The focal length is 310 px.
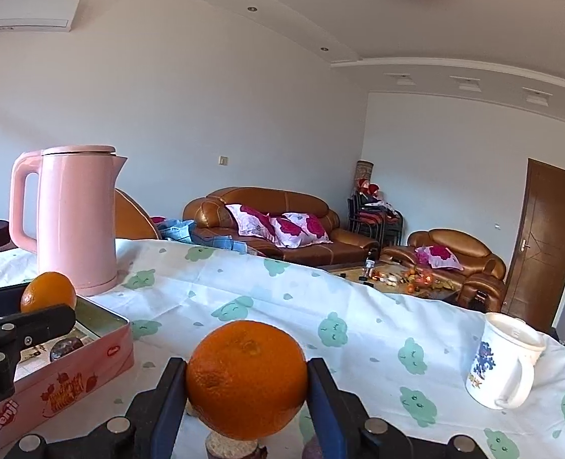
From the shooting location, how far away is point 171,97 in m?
2.51

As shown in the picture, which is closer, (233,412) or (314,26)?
(233,412)

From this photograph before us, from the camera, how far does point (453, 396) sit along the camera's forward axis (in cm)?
29.0

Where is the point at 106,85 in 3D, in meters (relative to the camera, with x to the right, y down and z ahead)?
(-1.375, -1.267, 2.065)

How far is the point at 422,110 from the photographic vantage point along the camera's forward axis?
158.98 inches

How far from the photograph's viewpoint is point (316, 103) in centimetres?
385.3

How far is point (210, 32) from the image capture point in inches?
103.27

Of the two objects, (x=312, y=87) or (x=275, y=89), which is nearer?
(x=275, y=89)

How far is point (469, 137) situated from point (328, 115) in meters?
1.99

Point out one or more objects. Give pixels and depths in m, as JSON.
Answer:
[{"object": "white mug", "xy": [503, 367], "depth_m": 0.263}]

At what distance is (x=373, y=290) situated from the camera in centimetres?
46.3

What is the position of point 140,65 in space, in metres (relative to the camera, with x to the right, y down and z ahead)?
(-1.155, -1.499, 2.235)

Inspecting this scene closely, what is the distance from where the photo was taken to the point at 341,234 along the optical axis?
3.59m

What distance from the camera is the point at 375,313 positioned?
0.42 meters

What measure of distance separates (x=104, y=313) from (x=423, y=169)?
448.2cm

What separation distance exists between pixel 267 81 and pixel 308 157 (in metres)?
1.11

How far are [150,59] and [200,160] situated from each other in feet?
3.64

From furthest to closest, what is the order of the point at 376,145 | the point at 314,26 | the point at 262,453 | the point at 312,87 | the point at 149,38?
the point at 376,145 > the point at 312,87 > the point at 314,26 > the point at 149,38 > the point at 262,453
